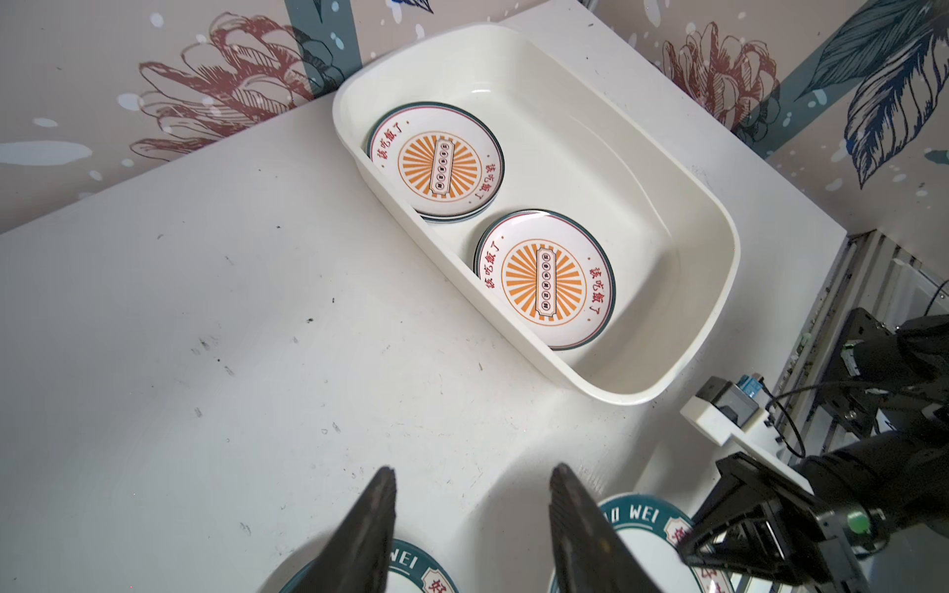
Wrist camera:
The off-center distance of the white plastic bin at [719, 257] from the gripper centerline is 30.7cm right.
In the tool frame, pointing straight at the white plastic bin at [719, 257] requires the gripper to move down.
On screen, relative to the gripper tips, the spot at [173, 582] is lower.
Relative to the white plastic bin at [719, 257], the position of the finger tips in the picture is lower.
